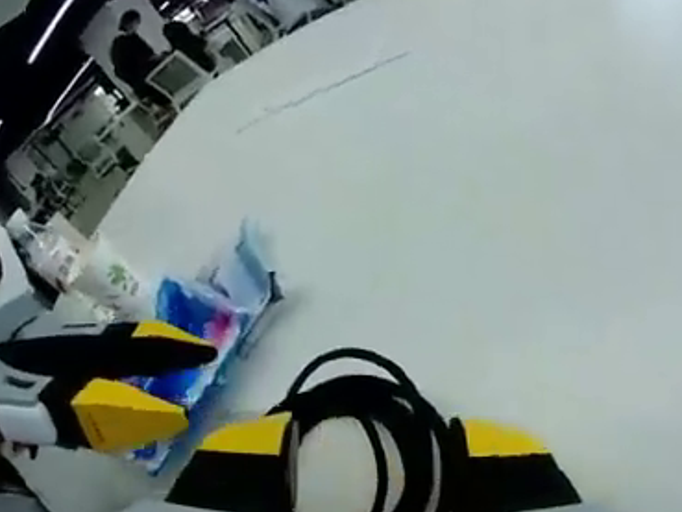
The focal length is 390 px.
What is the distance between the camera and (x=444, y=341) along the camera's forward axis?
18.5 cm

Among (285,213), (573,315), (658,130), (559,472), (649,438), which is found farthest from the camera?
(285,213)

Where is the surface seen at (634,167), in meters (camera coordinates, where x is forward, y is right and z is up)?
(0.178, 0.171, 0.052)

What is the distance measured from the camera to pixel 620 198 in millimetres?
173

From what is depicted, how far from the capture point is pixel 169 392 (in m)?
0.233

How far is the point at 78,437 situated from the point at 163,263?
0.325m

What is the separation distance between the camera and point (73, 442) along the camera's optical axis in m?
0.118

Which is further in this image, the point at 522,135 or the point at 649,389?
the point at 522,135

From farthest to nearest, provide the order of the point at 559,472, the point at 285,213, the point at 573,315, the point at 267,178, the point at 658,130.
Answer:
the point at 267,178 > the point at 285,213 > the point at 658,130 > the point at 573,315 > the point at 559,472

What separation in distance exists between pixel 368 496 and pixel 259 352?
0.405 feet

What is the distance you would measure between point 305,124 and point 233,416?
342 mm

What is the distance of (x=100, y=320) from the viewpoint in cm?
43.7

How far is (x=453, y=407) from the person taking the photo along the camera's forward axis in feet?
0.526

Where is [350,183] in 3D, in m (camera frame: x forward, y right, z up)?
(0.315, 0.007, 0.059)

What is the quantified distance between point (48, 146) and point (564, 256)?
5.980 meters

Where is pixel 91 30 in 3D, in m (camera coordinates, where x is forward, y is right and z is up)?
(3.877, -3.485, 3.033)

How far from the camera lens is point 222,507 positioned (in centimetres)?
6.4

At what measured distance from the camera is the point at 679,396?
0.342 feet

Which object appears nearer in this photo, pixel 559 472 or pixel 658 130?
pixel 559 472

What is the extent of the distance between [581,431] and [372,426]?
0.095 meters

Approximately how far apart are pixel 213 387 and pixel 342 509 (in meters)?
0.121

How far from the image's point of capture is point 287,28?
2528mm

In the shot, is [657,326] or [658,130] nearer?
[657,326]
